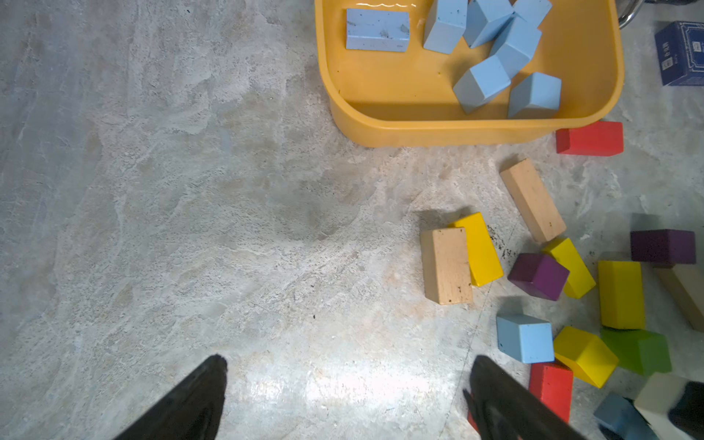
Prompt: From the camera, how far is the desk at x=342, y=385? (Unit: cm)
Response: Approximately 22 centimeters.

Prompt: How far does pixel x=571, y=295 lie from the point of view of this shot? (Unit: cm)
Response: 24 centimeters.

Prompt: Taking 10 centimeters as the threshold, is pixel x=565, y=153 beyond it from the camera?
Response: yep

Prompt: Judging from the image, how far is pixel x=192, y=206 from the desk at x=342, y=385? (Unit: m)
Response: Around 0.20 meters, point to point.

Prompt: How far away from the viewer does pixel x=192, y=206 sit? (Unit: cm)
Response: It's 22 centimeters away.

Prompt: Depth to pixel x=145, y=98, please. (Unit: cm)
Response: The depth is 22 centimeters.

